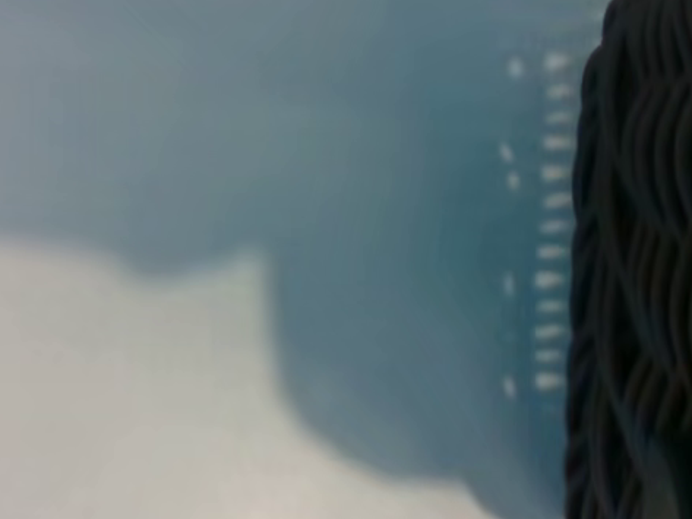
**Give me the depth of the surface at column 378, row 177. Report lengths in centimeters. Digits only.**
12.2

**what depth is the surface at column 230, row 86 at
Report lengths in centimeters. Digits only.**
11.3

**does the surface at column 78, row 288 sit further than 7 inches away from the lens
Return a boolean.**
false

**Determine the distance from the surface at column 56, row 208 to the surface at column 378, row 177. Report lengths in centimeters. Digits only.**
4.8

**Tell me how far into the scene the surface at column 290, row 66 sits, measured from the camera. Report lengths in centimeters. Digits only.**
11.5

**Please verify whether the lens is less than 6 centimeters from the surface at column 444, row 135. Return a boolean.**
false

